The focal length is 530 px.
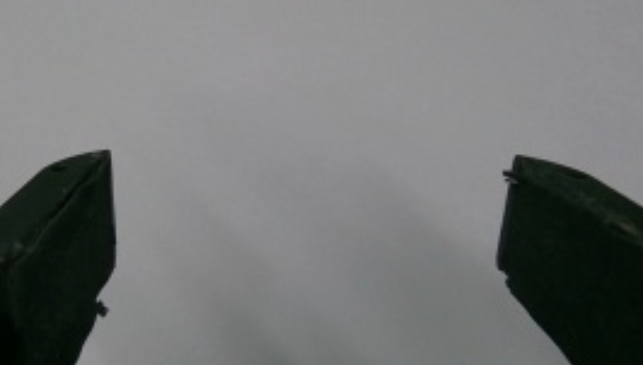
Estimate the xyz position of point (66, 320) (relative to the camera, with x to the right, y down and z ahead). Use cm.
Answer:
(-3.6, 2.0, 7.2)

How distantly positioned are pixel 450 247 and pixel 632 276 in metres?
0.116

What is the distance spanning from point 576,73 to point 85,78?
22.0 cm

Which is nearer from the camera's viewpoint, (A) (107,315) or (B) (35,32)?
(A) (107,315)

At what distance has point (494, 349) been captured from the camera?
17.2 cm

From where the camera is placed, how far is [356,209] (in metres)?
0.197

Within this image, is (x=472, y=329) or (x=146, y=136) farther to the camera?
(x=146, y=136)

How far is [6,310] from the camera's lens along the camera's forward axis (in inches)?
2.34

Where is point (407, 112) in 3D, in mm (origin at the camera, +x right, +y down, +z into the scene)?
(35, -30, 226)

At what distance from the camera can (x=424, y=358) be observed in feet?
0.553

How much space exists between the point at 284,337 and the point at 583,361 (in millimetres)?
100

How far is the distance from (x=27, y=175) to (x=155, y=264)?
0.068m

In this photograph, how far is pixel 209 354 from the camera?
0.164 meters

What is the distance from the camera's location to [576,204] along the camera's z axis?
0.084 meters

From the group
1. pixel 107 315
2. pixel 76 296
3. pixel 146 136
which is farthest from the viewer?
pixel 146 136

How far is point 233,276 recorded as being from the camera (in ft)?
0.586

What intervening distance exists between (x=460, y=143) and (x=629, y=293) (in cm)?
14.6

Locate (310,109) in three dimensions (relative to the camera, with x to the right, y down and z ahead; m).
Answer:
(-0.005, -0.031, 0.224)

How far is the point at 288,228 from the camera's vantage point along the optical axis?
0.191 meters

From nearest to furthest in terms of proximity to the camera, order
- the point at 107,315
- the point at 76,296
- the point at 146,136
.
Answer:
1. the point at 76,296
2. the point at 107,315
3. the point at 146,136

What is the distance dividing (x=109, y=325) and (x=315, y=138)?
0.340 feet

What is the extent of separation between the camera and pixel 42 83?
22.4cm
